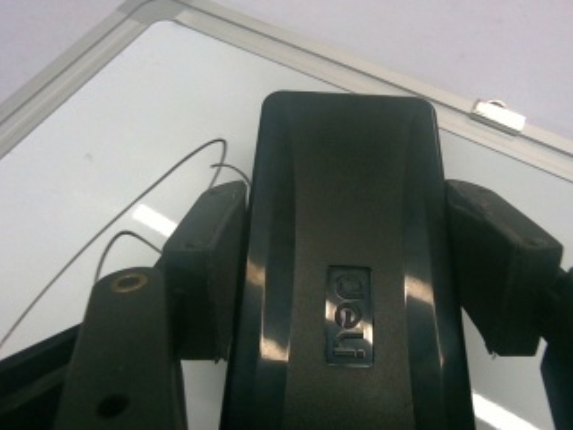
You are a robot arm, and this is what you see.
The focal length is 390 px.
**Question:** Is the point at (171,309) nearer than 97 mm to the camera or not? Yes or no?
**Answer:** yes

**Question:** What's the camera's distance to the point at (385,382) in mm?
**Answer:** 70 mm

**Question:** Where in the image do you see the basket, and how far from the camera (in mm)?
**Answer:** not in frame

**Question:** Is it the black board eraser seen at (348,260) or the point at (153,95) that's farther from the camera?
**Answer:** the point at (153,95)

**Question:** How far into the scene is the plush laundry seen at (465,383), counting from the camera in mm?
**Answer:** not in frame

